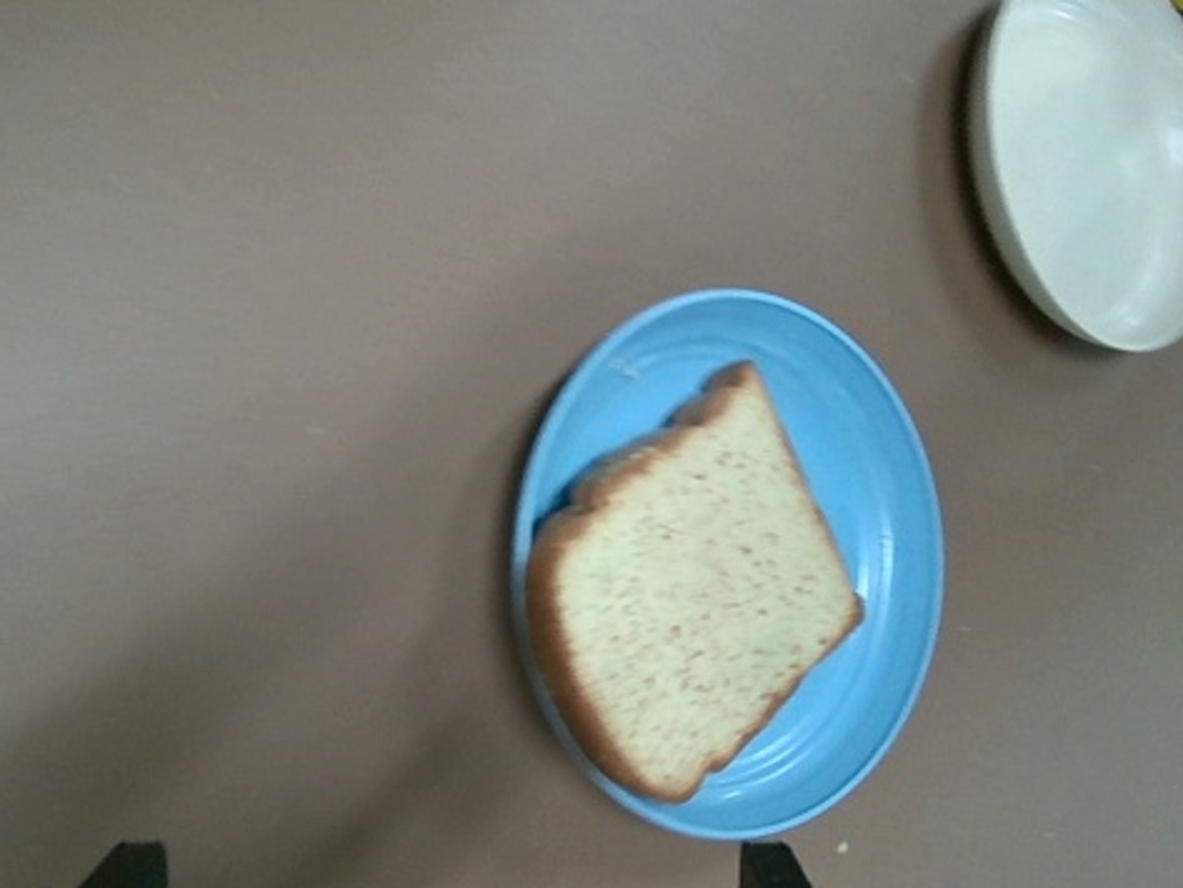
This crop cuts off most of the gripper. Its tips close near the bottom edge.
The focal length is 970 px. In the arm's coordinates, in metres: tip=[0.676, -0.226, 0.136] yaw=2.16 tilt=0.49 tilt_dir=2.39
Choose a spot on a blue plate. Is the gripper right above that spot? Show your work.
Blue plate: pixel (846, 421)
Spot straight below the gripper: (264, 715)
Offset right in the image ≈ 0.232 m
Offset up in the image ≈ 0.094 m
Image right, in the arm's axes = (cos(yaw), sin(yaw)) = (cos(2.16), sin(2.16)) = (-0.556, 0.831)
Image up, in the arm's axes = (-sin(yaw), cos(yaw)) = (-0.831, -0.556)
Move = offset right × image right + offset up × image up = 0.232 × (-0.556, 0.831) + 0.094 × (-0.831, -0.556) = (-0.207, 0.141) m
New position = tip + move = (0.676, -0.226) + (-0.207, 0.141) = (0.469, -0.085) m
Length of the move = √((-0.207)² + 0.141²) = 0.250 m
Lined up (within 0.02 m)? 0.250 ≥ 0.02, so no
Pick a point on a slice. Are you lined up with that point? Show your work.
Slice: pixel (691, 591)
Spot straight below the gripper: (264, 715)
Offset right in the image ≈ 0.138 m
Offset up in the image ≈ 0.032 m
Image right, in the arm's axes = (cos(yaw), sin(yaw)) = (cos(2.16), sin(2.16)) = (-0.556, 0.831)
Image up, in the arm's axes = (-sin(yaw), cos(yaw)) = (-0.831, -0.556)
Move = offset right × image right + offset up × image up = 0.138 × (-0.556, 0.831) + 0.032 × (-0.831, -0.556) = (-0.103, 0.097) m
New position = tip + move = (0.676, -0.226) + (-0.103, 0.097) = (0.573, -0.129) m
Length of the move = √((-0.103)² + 0.097²) = 0.141 m
Lined up (within 0.02 m)? 0.141 ≥ 0.02, so no
